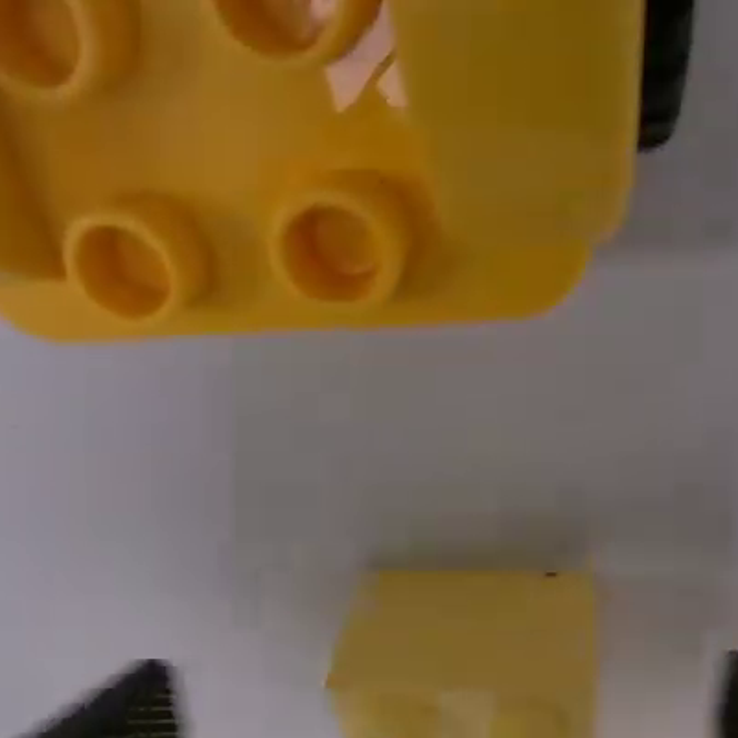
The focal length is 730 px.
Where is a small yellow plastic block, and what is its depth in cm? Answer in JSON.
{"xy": [464, 672], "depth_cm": 8.1}
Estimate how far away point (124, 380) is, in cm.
8.6
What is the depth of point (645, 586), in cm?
9.4
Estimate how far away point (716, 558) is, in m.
0.089
